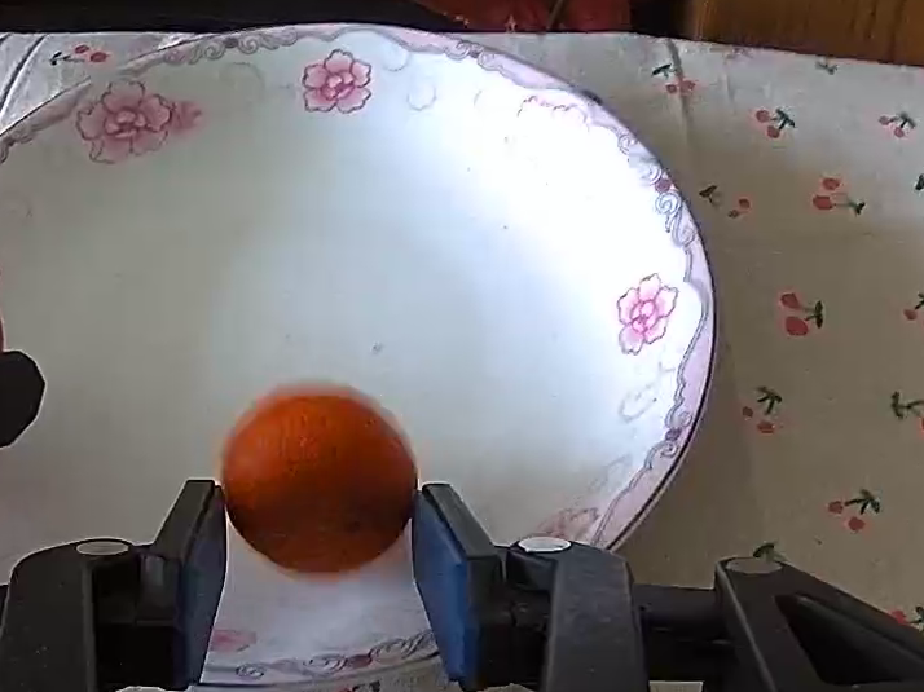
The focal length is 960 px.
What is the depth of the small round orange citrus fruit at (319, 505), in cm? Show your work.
True size ≈ 2.8 cm
Edges: (319, 389), (319, 572)
Size in pixels = 572 - 389 = 183 px
Depth = focal length × true size / size in pixels = 960 × 2.8 / 183 = 14.7 cm
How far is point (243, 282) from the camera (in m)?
0.239
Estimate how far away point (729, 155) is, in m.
0.255
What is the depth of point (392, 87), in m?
0.260
